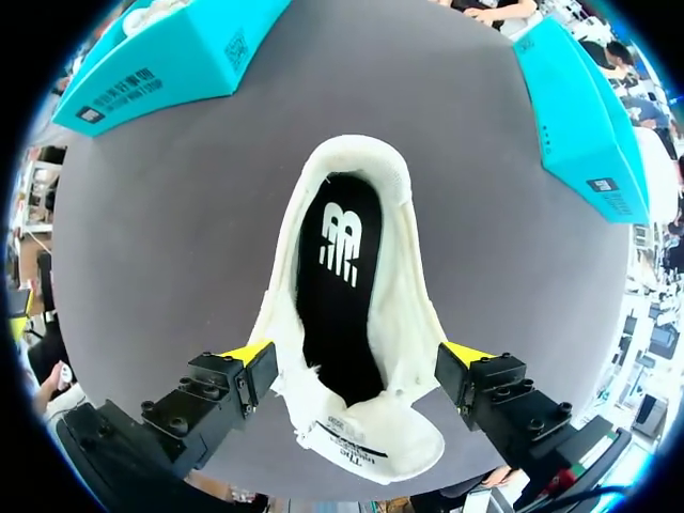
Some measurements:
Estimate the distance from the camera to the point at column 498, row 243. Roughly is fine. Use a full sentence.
From the viewpoint of this photo, the point at column 498, row 243 is 22 centimetres away.
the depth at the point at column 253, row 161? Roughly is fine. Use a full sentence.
The camera is separated from the point at column 253, row 161 by 18 centimetres.
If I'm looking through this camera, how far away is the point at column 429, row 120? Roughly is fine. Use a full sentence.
In this image, the depth of the point at column 429, row 120 is roughly 20 centimetres.
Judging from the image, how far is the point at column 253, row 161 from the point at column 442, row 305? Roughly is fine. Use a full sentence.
The vector from the point at column 253, row 161 to the point at column 442, row 305 has a length of 24 centimetres.
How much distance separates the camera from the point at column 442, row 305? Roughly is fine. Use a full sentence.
Along the camera's viewing axis, the point at column 442, row 305 is 22 centimetres out.
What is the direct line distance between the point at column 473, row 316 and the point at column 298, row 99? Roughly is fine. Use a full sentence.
Going straight from the point at column 473, row 316 to the point at column 298, row 99 covers 30 centimetres.
